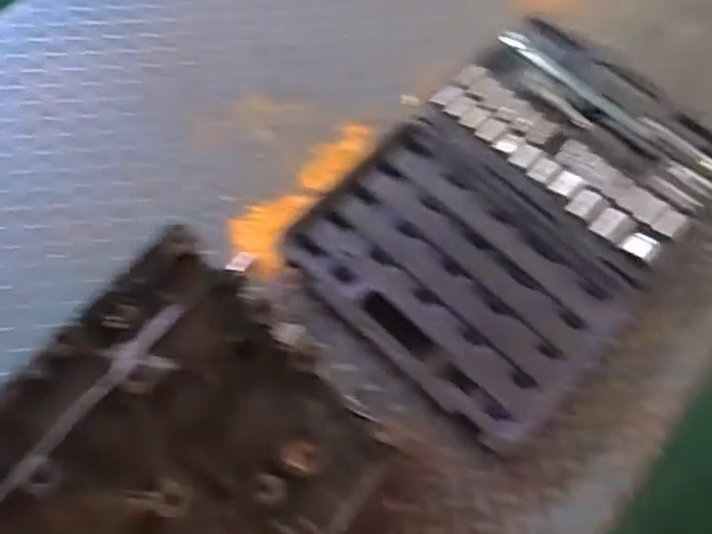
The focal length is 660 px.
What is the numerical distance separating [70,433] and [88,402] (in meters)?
0.02

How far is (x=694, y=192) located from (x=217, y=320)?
64.9 cm

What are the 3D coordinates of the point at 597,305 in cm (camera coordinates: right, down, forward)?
(29.5, 4.7, 83.3)

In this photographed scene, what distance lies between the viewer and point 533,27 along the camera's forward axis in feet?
3.20

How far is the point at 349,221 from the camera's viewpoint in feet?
2.78

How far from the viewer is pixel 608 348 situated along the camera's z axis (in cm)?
82.5

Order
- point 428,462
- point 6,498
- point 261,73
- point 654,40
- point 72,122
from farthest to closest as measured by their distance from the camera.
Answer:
point 261,73, point 654,40, point 72,122, point 428,462, point 6,498

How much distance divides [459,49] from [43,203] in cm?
77.7

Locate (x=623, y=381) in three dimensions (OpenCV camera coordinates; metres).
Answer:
(0.321, 0.138, 0.819)

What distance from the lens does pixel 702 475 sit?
171.6 centimetres

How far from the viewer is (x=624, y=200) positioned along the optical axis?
87.7 cm

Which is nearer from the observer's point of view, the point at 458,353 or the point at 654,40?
the point at 458,353

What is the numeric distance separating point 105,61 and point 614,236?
757 millimetres

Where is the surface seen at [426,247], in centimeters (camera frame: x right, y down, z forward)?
(8.9, -2.6, 85.1)

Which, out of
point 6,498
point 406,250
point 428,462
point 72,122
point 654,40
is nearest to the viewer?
point 6,498

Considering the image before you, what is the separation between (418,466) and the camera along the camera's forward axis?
75.5 cm

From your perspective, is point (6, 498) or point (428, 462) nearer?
point (6, 498)

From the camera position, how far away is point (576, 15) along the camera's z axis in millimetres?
1124

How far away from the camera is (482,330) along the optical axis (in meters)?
0.80

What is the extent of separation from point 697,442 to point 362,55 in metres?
1.30

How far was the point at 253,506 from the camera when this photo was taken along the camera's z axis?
0.54m

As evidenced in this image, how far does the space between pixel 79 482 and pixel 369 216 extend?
493 mm

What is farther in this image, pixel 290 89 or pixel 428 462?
pixel 290 89
